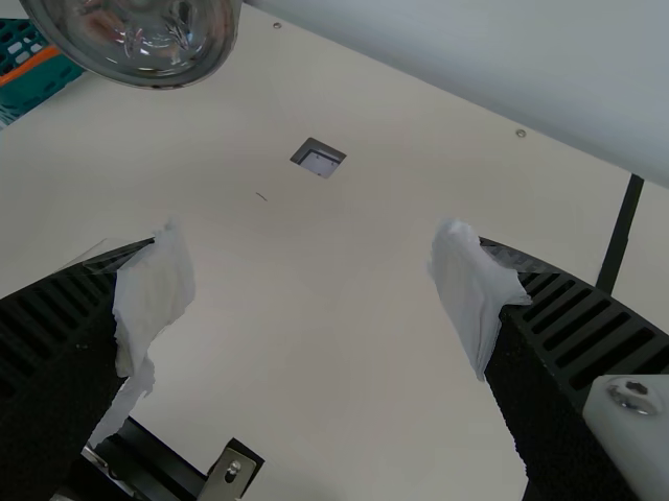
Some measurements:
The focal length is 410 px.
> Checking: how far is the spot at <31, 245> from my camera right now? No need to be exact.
484 millimeters
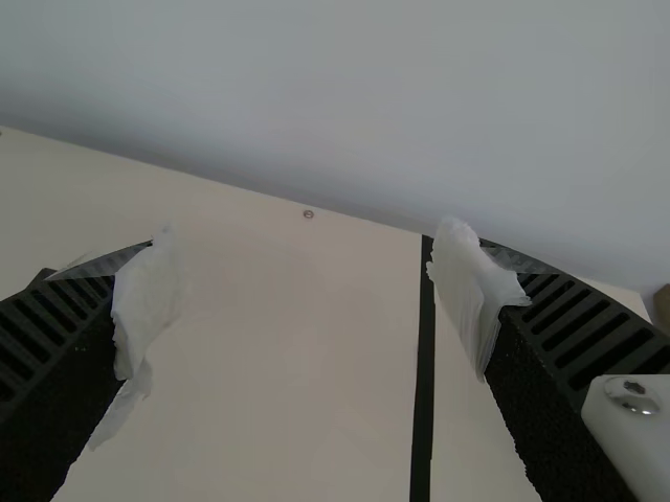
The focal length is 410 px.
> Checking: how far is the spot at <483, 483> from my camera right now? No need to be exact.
374 millimeters
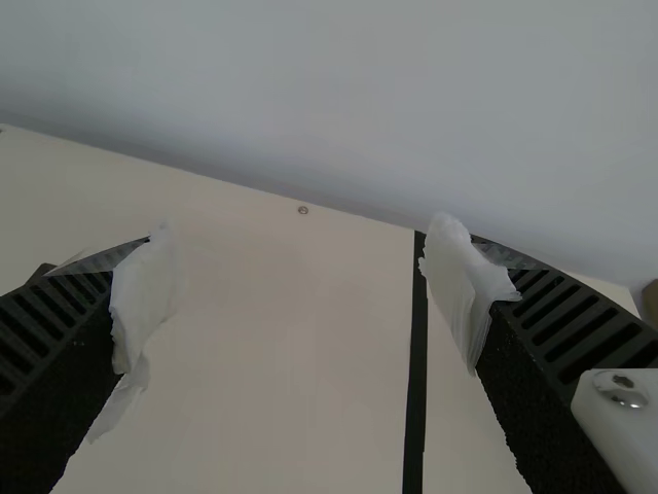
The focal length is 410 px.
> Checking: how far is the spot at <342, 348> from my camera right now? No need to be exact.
436 millimeters
